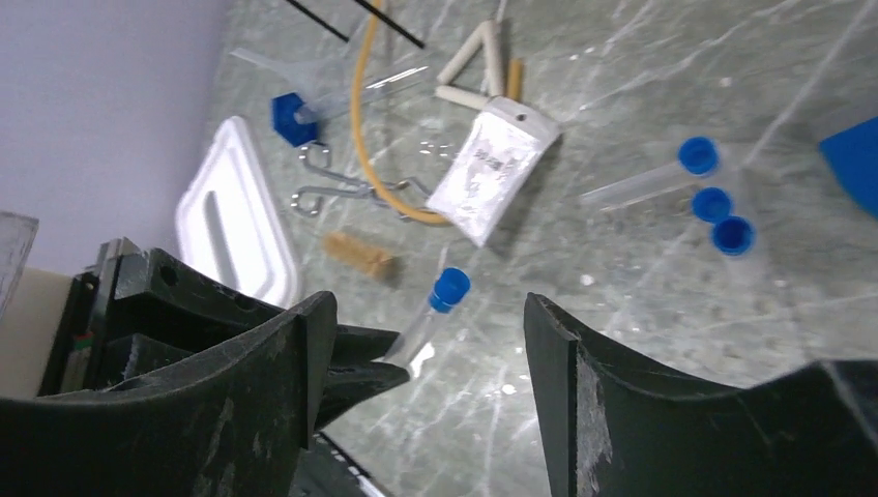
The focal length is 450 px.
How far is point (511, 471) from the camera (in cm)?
30.4
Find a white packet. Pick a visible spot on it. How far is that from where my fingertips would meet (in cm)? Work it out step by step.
Where the fingertips would meet: at (429, 302), depth ≈ 14.9 cm
White packet: at (514, 134), depth ≈ 30.4 cm
Ahead = object depth - fingertip depth = 30.4 - 14.9 = 15.5 cm
Right of the fingertips ≈ 5.1 cm
Down from the fingertips ≈ -9.5 cm
Total distance = √(ahead² + right² + down²) = √(15.5² + 5.1² + (-9.5)²) = 18.9 cm
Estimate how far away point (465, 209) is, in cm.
31.6
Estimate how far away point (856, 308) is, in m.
0.199
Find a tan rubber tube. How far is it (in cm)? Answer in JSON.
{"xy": [418, 214], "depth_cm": 36.2}
